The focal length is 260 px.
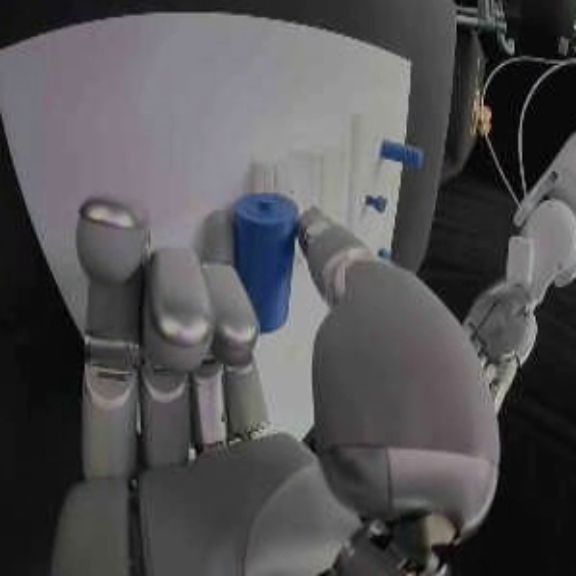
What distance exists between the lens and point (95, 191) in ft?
0.274

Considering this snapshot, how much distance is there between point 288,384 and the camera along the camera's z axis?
0.254 metres

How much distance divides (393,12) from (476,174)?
9.173 feet

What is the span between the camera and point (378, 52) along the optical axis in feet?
0.671

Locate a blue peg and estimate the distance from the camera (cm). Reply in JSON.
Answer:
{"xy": [262, 261], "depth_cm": 13.9}

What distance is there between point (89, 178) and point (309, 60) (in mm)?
141

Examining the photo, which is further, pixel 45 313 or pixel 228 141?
pixel 228 141

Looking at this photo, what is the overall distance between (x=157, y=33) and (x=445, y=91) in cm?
62.5

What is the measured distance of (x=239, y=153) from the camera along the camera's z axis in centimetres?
13.1

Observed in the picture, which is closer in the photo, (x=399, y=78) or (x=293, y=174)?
(x=293, y=174)

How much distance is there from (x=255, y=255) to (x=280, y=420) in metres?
0.184

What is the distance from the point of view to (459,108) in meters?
1.066

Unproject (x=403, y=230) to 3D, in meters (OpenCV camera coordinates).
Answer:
(0.207, -0.082, 0.436)

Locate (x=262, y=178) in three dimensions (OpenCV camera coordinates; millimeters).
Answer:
(-15, -52, 149)

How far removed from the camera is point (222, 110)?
0.115m

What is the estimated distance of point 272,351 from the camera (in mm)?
211

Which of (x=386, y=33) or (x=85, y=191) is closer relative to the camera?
(x=85, y=191)

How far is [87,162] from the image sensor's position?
0.077m
